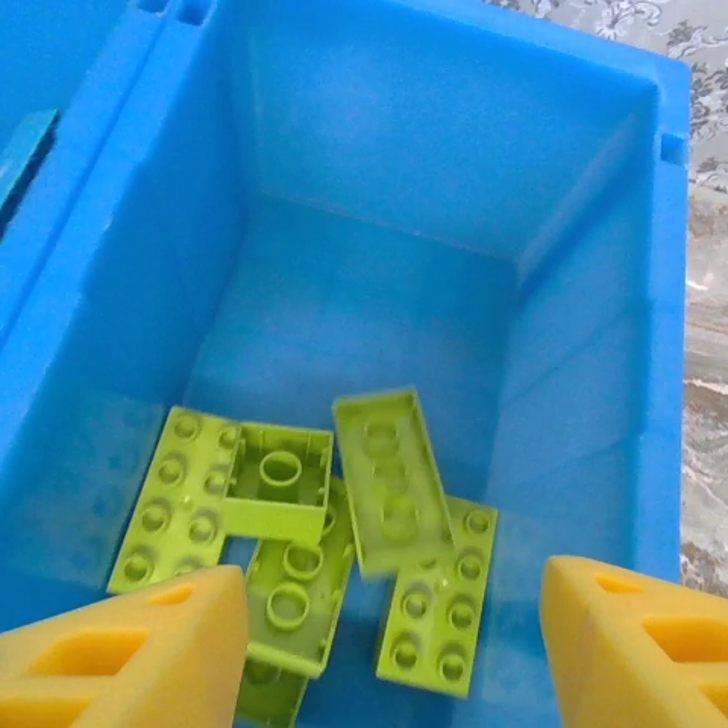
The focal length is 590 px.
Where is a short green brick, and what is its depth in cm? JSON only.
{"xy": [426, 648], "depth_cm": 19.7}
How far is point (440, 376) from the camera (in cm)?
25.3
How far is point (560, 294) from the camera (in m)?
0.218
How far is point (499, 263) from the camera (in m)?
0.275
